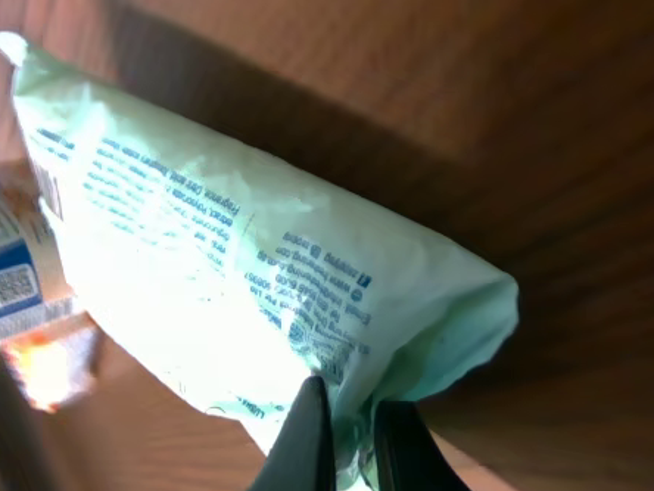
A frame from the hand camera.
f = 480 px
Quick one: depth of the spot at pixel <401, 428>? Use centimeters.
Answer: 6.9 centimeters
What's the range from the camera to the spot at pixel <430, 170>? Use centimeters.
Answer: 7.7 centimeters
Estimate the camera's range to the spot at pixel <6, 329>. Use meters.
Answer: 0.173 meters
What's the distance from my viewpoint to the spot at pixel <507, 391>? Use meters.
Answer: 0.079 meters
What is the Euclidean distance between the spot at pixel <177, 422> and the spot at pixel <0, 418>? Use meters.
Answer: 0.425 meters
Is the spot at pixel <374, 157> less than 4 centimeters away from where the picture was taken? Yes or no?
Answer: no
